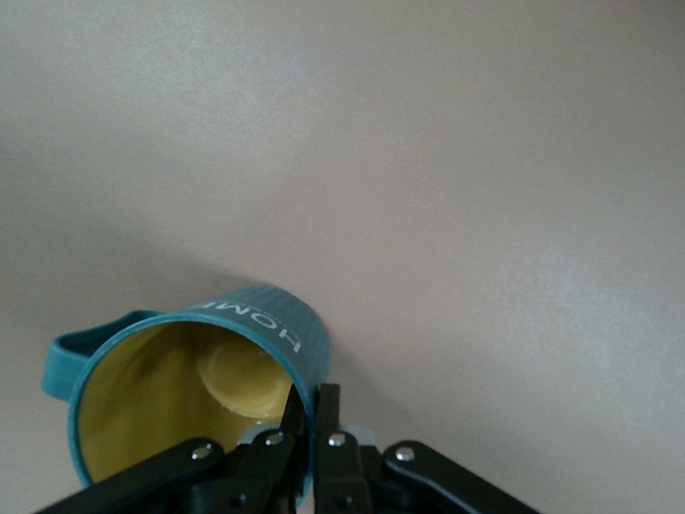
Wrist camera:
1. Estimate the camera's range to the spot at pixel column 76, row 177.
About 8.7 in from the camera.
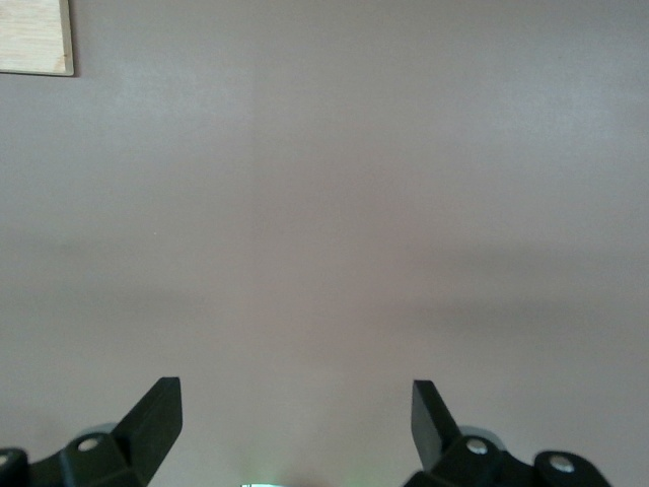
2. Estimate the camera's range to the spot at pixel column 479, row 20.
About 18.8 in from the camera.
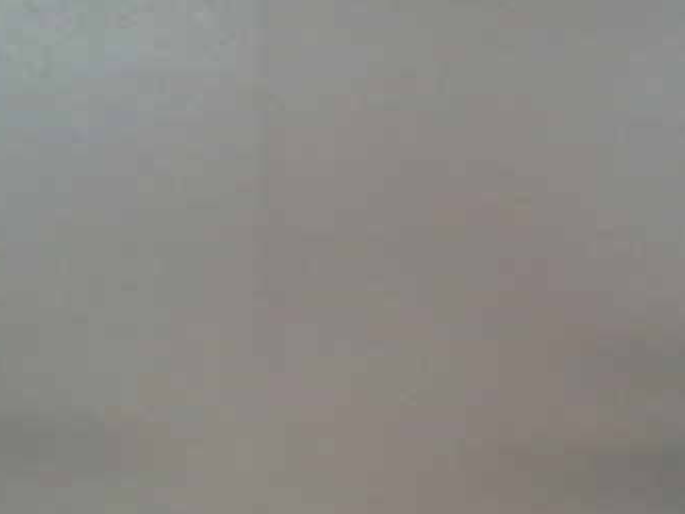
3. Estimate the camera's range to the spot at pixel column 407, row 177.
About 20.9 in from the camera.
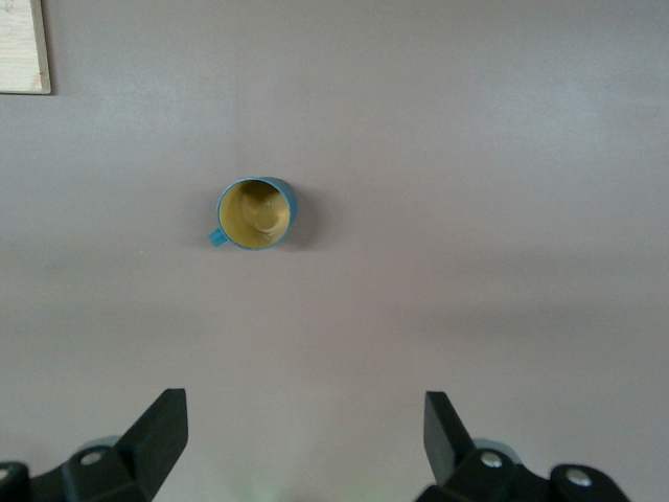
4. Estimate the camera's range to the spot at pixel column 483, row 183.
About 20.5 in from the camera.
